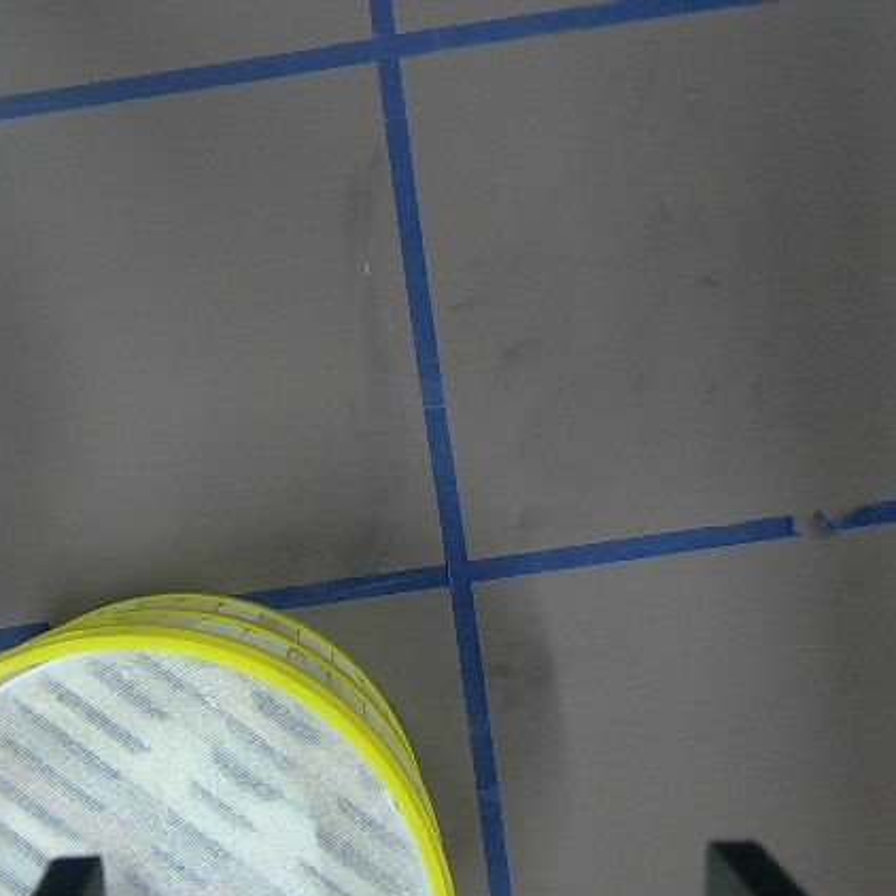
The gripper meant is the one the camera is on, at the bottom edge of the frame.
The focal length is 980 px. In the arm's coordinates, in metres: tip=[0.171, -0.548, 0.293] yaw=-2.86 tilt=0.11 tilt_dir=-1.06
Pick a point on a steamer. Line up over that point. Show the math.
Steamer: at (141, 831)
Going straight down, the gripper lands at: (370, 643)
Offset right in the image ≈ -0.089 m
Offset up in the image ≈ -0.060 m
Image right, in the arm's axes = (cos(yaw), sin(yaw)) = (cos(-2.86), sin(-2.86)) = (-0.961, -0.278)
Image up, in the arm's axes = (-sin(yaw), cos(yaw)) = (0.278, -0.961)
Move = offset right × image right + offset up × image up = -0.089 × (-0.961, -0.278) + (-0.060) × (0.278, -0.961) = (0.069, 0.082) m
Target = tip + move = (0.171, -0.548) + (0.069, 0.082) = (0.240, -0.466) m
Distance to move = √(0.069² + 0.082²) = 0.107 m
Lined up before moving (within 0.02 m)? 0.107 ≥ 0.02, so no
